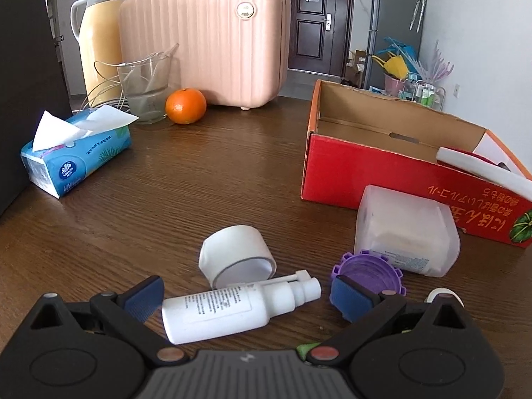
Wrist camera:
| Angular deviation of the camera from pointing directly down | 51° |
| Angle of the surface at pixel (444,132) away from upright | 1° |
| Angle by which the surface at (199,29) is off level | 88° |
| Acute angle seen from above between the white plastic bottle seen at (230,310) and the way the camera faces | 70° |
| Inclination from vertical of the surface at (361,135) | 88° |
